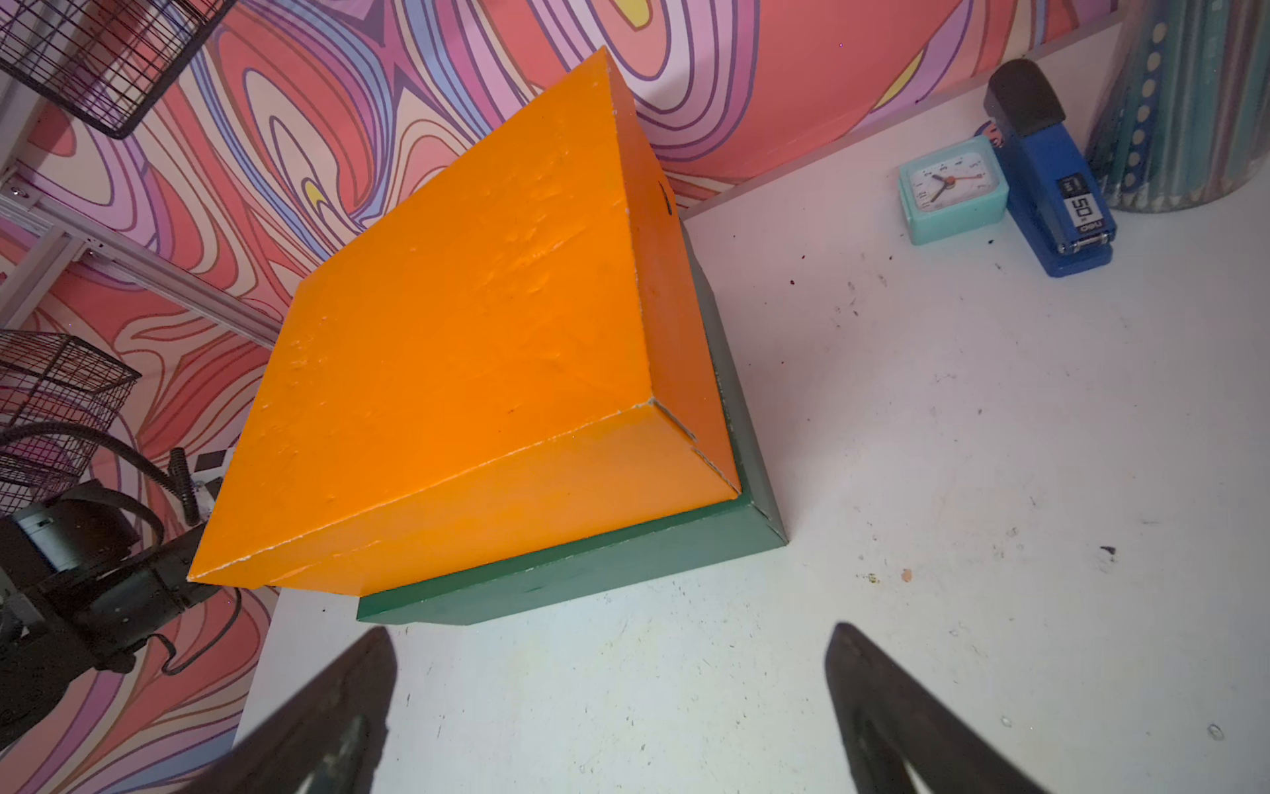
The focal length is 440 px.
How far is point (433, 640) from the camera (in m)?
0.47
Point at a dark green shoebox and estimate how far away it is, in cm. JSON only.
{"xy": [716, 533], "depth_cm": 28.2}
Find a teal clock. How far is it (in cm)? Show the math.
Location: (954, 188)
Endpoints: (941, 150), (965, 230)
Apparent size = √((965 − 941)² + (230 − 150)²) = 84 px
Physical size ≈ 7.0 cm
Depth = focal length × physical size ÷ apparent size = 440 × 7.0 ÷ 84 = 36.7 cm
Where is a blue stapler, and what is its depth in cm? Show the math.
Location: (1060, 210)
Endpoints: (995, 71), (1086, 269)
Apparent size = √((1086 − 995)² + (269 − 71)²) = 218 px
Physical size ≈ 16.0 cm
Depth = focal length × physical size ÷ apparent size = 440 × 16.0 ÷ 218 = 32.3 cm
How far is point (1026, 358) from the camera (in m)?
0.31
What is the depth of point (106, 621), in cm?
34.7
